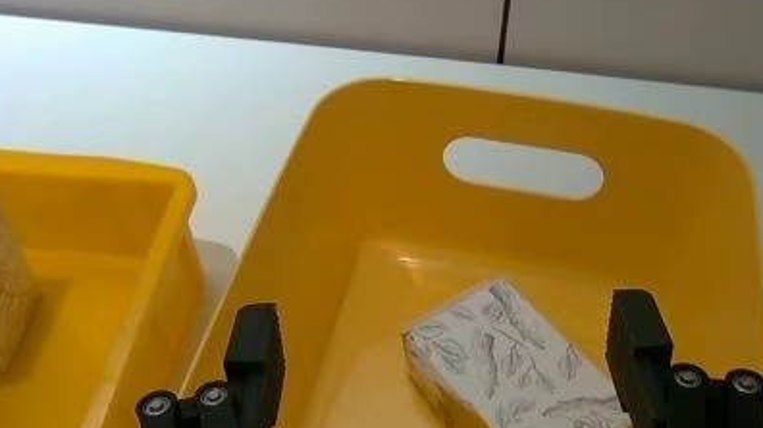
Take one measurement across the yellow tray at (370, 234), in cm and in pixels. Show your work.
True span ≈ 22.7 cm
Edge pixels: (217, 316), (755, 216)
Span in pixels = √((755 - 217)² + (316 - 216)²) = 547 px
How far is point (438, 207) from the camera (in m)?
0.421
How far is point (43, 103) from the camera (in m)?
0.524
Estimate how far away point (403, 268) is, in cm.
43.8
